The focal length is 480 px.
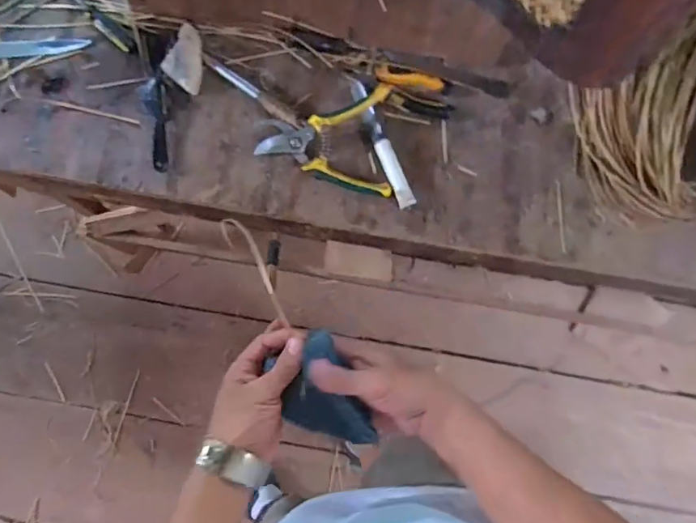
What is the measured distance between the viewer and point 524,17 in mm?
464

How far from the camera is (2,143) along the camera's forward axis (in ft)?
1.990

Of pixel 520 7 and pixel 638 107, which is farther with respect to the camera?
pixel 638 107

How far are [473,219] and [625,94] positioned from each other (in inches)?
9.10

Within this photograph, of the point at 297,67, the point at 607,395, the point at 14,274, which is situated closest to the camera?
the point at 297,67

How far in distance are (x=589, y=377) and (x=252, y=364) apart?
1.199 metres

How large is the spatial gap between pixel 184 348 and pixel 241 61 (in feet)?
2.982

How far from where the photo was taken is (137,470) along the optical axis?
1.219 metres

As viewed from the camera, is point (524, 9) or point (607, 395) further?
point (607, 395)

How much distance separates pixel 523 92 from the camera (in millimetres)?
719

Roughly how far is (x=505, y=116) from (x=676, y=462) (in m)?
1.177

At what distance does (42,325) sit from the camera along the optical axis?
1207 mm

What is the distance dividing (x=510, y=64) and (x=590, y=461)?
1.126 metres

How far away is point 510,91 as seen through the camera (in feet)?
2.380

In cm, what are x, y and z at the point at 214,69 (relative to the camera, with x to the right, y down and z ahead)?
(-18.6, -26.5, 65.1)

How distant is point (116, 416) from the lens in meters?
1.217

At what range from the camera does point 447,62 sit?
27.90 inches

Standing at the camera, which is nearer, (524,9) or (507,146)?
(524,9)

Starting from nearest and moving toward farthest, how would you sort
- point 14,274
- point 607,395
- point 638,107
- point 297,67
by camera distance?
point 638,107
point 297,67
point 14,274
point 607,395

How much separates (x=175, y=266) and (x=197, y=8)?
807 mm

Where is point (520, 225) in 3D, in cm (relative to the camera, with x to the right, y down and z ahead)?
(22.9, -4.8, 66.9)

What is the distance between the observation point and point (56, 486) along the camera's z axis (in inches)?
46.00

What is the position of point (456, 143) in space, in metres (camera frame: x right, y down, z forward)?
(0.147, -0.163, 0.682)
